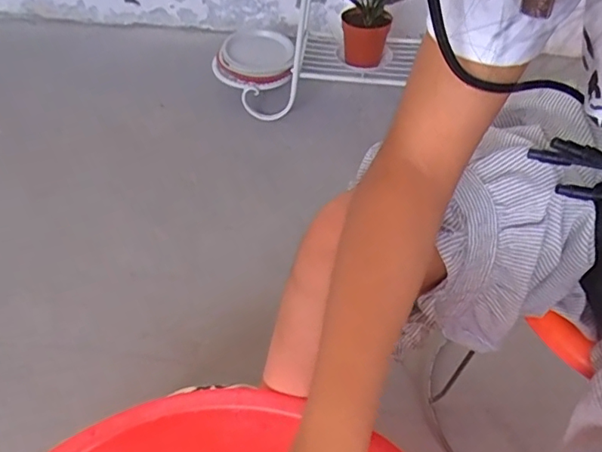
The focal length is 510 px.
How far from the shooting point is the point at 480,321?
0.484m

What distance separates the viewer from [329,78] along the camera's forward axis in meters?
1.189

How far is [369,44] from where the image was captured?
1.175 metres

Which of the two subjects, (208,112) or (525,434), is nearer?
(525,434)

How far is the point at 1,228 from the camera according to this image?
109.8 cm

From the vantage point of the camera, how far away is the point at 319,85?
119.0 centimetres

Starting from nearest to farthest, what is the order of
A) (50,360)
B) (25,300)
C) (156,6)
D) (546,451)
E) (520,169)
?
(520,169) < (546,451) < (50,360) < (25,300) < (156,6)

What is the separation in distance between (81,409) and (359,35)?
3.071 ft

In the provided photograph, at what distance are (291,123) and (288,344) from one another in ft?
2.509

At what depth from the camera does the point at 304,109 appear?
1.199m

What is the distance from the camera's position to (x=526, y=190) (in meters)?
0.428

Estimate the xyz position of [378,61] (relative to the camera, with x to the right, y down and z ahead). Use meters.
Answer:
(0.183, -0.386, 1.204)

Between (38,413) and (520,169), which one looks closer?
(520,169)

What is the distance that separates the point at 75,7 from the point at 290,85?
782 mm

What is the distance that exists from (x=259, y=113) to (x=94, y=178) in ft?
1.322

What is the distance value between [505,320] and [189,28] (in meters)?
1.296

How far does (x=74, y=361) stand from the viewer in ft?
2.744

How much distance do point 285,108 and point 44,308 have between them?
673 mm

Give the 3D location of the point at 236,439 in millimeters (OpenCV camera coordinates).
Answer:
(-76, 253, 608)

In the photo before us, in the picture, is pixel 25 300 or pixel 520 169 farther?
pixel 25 300

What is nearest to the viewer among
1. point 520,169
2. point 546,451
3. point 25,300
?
point 520,169

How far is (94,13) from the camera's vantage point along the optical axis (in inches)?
61.36

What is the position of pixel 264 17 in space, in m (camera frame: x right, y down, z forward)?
(-0.100, -0.573, 1.409)
